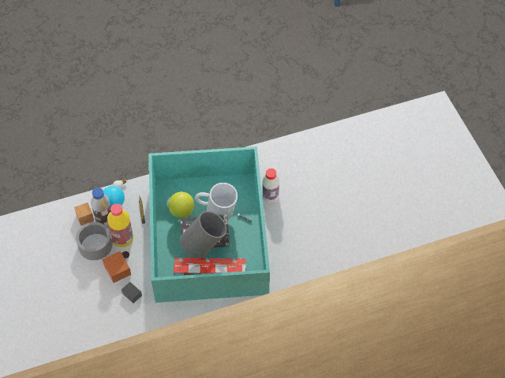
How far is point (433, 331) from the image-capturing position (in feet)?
8.032

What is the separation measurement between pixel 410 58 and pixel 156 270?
1.931 meters

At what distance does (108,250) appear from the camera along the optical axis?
2551 mm

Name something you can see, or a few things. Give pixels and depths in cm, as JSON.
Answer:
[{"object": "bottle", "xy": [271, 186], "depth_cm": 258.8}, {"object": "box", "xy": [117, 267], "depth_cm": 249.6}]

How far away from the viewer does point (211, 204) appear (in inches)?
98.61

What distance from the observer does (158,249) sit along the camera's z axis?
2566 mm

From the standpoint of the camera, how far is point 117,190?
2605 millimetres

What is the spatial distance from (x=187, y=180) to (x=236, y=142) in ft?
3.529

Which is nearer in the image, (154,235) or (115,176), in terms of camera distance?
(154,235)

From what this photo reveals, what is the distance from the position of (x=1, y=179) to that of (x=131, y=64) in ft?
2.459

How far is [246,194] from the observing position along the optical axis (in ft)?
8.751

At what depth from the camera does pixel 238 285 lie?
7.989ft

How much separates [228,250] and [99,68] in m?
1.662

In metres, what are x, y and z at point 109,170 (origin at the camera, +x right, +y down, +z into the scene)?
(-0.557, -0.072, 3.673)

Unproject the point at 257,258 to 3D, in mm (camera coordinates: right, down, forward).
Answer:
(14, 188, 2549)

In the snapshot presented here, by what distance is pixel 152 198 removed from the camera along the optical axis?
251.8 cm

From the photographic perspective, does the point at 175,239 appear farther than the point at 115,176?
No
